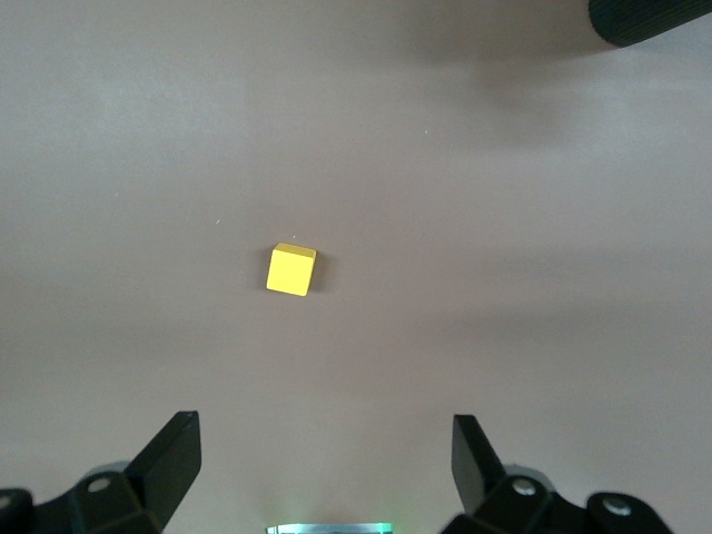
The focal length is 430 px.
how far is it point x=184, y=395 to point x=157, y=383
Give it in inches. 1.6 inches
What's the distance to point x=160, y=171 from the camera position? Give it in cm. 53.5 centimeters
